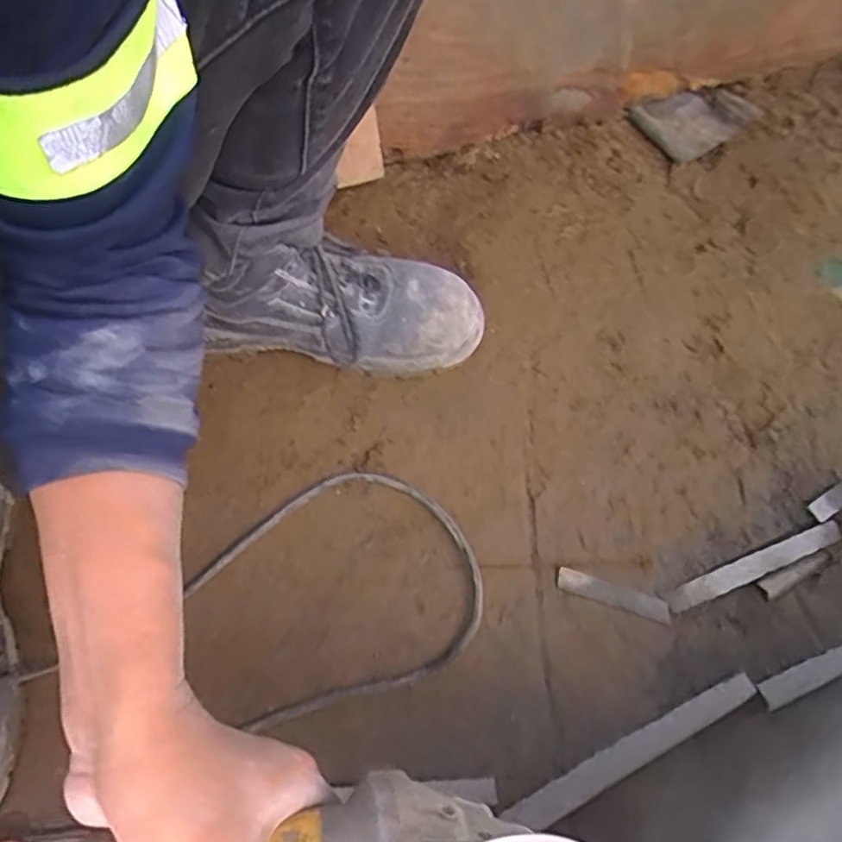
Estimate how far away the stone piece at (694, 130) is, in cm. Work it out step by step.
Edges: (646, 137), (758, 107)
True span ≈ 13.5 cm
Apparent span = sqrt((758 - 646)^2 + (137 - 107)^2) = 116 px
Focal length ≈ 640 px
Depth = focal length * true span / apparent span = 640 * 13.5 / 116 = 74.5 cm
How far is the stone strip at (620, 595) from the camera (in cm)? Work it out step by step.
Edges: (556, 576), (670, 613)
True span ≈ 9.7 cm
Apparent span = sqrt((670 - 556)^2 + (613 - 576)^2) = 120 px
Depth = focal length * true span / apparent span = 640 * 9.7 / 120 = 51.7 cm
